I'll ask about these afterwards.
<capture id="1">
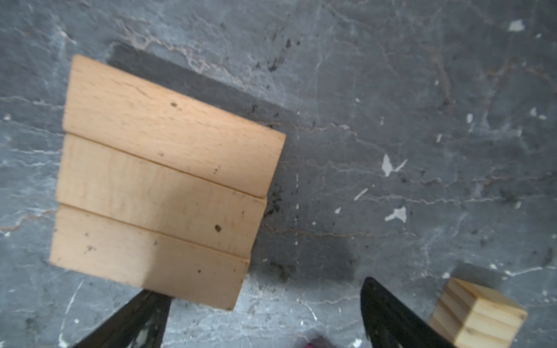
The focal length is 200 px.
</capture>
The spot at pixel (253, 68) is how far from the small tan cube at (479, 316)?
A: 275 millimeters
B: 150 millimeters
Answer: B
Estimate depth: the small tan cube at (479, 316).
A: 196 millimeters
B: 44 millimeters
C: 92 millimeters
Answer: C
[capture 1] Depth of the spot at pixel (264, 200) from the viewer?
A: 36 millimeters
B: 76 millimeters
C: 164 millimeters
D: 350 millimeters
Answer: B
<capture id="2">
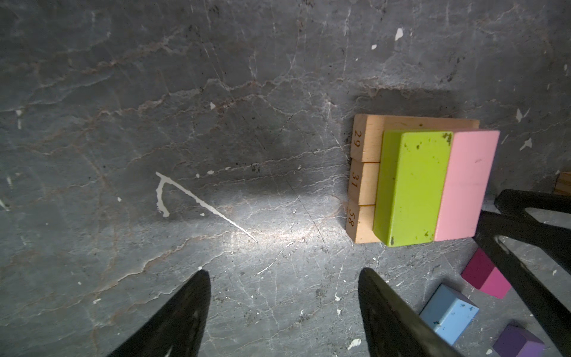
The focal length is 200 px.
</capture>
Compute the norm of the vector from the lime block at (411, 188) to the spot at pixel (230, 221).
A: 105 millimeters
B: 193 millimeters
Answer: A
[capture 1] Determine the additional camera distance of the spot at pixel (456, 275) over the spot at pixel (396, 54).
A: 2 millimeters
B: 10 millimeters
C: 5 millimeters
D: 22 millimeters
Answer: D
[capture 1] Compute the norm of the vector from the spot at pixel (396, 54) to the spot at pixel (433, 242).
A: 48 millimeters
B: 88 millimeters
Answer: B
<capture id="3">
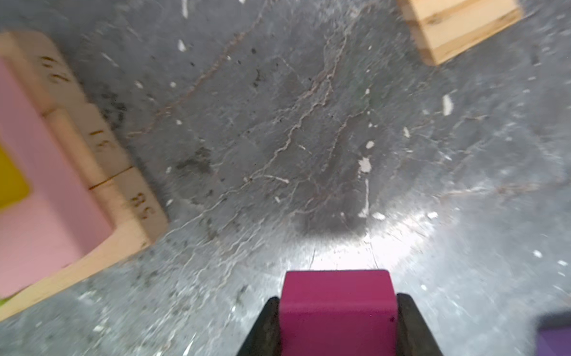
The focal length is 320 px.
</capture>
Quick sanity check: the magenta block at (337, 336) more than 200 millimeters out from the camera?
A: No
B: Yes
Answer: A
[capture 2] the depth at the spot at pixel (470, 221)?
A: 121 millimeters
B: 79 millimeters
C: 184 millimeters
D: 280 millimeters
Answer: A
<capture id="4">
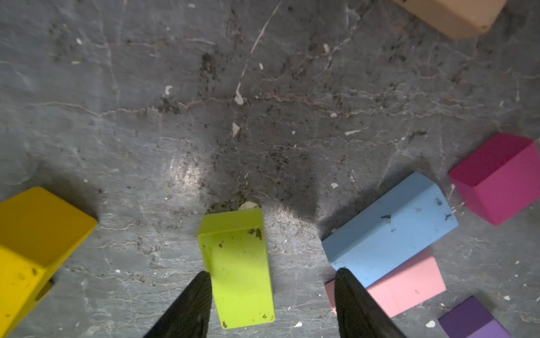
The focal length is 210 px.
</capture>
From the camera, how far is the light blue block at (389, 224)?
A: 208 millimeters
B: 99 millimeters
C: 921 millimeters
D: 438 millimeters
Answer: B
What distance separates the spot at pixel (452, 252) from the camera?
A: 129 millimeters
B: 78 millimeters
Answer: A
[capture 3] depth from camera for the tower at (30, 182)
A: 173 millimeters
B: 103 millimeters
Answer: B
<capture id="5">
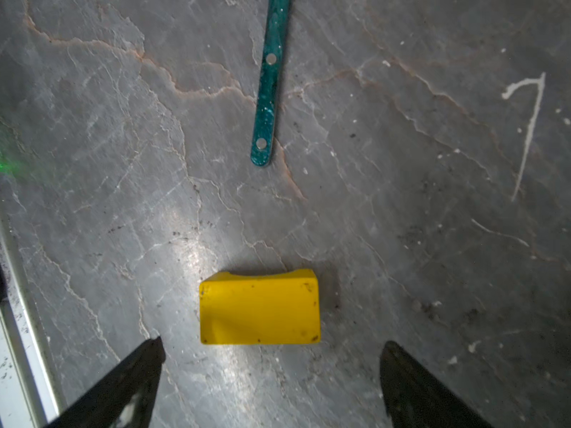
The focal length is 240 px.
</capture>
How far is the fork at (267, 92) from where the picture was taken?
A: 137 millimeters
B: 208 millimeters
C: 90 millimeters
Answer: A
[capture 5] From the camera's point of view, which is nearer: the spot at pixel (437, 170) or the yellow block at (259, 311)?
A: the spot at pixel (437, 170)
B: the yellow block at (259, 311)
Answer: B
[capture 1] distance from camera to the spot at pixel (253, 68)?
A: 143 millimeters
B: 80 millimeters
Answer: B
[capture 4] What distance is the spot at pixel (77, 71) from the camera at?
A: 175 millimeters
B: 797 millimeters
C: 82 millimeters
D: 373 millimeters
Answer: C
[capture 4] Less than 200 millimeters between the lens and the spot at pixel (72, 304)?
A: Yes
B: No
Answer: A
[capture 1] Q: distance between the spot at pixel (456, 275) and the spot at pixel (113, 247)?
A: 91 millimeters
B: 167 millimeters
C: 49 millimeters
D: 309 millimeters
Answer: B
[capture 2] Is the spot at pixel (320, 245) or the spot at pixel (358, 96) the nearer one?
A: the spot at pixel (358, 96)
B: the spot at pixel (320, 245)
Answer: A
